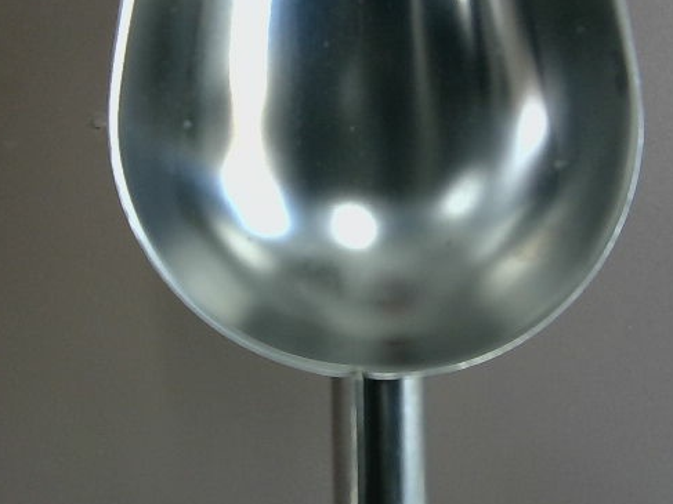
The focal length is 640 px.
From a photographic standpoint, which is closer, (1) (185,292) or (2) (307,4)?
(1) (185,292)

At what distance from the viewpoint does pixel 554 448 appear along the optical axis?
31.3 centimetres

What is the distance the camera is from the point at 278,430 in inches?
11.46

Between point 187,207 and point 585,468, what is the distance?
27.2 centimetres

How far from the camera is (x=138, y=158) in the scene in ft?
0.379

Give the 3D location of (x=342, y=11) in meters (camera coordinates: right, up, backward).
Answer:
(0.001, 0.054, -0.141)

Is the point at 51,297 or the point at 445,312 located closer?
the point at 445,312

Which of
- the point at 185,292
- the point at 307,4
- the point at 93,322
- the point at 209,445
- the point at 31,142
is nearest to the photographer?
the point at 185,292

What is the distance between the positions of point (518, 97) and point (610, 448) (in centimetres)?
23.7

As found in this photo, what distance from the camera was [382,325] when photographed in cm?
12.0

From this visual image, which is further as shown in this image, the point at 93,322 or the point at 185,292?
the point at 93,322

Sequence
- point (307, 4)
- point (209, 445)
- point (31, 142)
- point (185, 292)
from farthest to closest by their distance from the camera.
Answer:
1. point (209, 445)
2. point (31, 142)
3. point (307, 4)
4. point (185, 292)

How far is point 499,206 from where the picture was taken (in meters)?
0.133

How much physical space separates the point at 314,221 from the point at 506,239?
0.128 feet

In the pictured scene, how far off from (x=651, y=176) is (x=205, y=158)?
0.743ft

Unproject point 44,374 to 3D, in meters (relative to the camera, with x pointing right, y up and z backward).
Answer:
(-0.123, -0.052, -0.270)

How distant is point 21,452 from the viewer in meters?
0.277

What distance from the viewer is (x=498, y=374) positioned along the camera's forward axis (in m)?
0.298

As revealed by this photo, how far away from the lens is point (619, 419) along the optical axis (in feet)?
1.029

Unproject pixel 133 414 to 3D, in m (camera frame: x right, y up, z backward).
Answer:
(-0.089, -0.071, -0.280)

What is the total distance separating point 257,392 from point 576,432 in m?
0.154

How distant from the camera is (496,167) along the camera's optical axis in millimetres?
136

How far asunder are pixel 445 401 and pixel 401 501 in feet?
0.661
